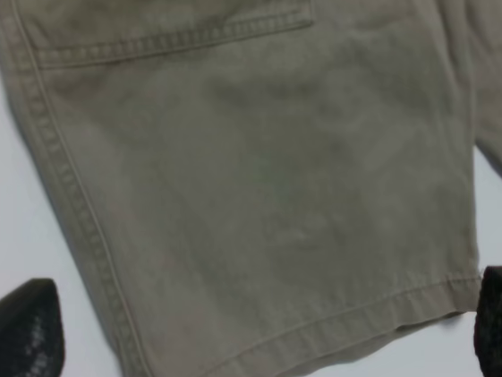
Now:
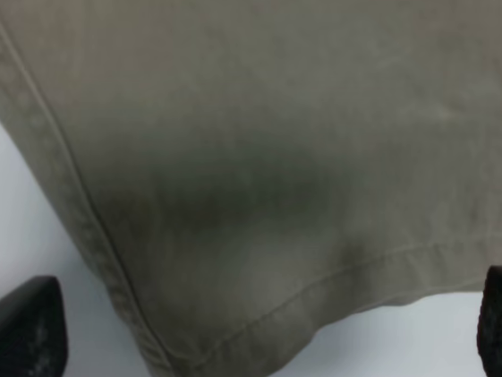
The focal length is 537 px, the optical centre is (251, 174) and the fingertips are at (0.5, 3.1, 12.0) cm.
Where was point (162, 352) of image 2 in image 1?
[150, 376]
